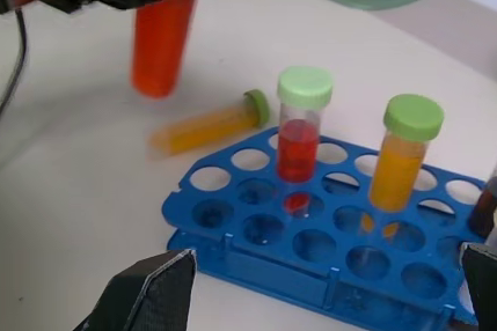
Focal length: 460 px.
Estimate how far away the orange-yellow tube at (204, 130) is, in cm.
40.6
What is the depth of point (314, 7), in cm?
62.8
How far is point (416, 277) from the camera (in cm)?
28.3
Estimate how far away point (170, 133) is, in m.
0.385
